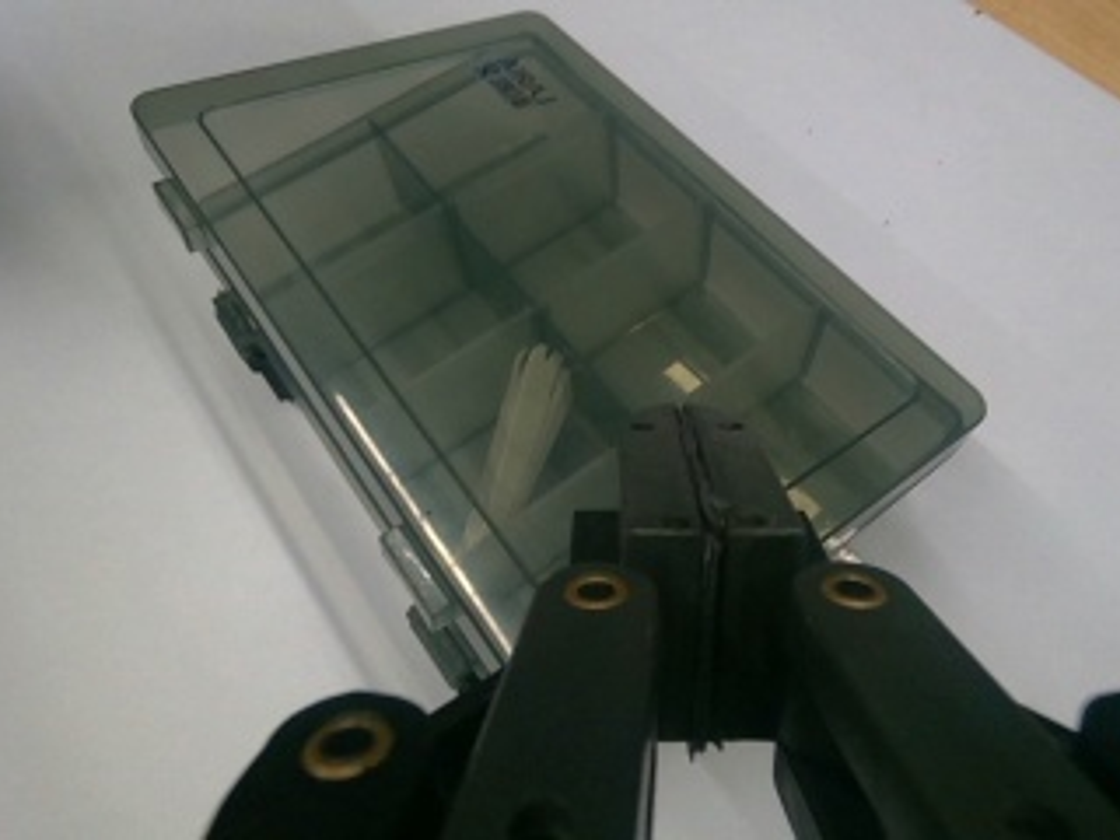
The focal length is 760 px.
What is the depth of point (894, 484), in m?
0.18
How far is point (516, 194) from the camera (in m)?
0.23
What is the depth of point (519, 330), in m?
0.21
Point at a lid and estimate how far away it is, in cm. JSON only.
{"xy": [509, 271], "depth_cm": 21.8}
